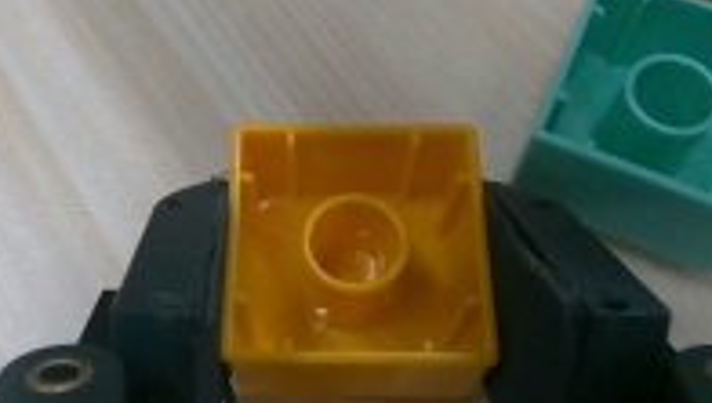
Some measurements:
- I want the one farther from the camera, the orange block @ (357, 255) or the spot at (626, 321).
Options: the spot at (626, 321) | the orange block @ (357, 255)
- the orange block @ (357, 255)
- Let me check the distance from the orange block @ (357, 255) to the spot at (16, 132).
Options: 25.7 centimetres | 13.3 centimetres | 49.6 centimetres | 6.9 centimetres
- 6.9 centimetres
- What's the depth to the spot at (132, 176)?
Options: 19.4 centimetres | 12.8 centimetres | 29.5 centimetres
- 12.8 centimetres
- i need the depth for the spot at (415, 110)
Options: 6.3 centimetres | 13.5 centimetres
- 13.5 centimetres
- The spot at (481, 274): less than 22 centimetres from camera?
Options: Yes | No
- Yes
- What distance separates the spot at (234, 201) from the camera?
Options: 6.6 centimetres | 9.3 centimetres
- 9.3 centimetres
